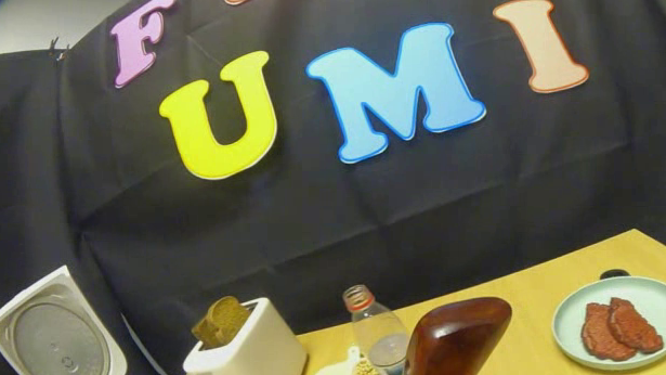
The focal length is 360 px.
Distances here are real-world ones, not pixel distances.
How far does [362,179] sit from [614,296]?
1.881 feet

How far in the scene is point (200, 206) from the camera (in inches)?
34.53

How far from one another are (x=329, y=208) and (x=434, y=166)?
26.1 centimetres

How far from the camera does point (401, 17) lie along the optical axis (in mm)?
719

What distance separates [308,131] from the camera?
799 millimetres

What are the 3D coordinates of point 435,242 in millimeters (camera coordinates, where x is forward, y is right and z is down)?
(751, 231, 139)

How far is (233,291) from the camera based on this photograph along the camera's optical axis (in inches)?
35.10

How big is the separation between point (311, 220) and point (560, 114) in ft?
2.08

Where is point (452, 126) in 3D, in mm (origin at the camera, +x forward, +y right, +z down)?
(718, 251, -157)

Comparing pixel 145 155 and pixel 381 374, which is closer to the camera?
pixel 381 374

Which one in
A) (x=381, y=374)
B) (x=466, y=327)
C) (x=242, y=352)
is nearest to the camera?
(x=466, y=327)

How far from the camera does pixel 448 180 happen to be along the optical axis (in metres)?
0.73

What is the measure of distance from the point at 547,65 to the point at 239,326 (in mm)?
861

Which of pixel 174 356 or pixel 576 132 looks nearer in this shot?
pixel 576 132

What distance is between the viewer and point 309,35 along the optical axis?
778 millimetres

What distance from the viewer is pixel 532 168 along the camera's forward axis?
0.67 meters

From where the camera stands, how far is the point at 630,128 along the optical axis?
57.3 cm
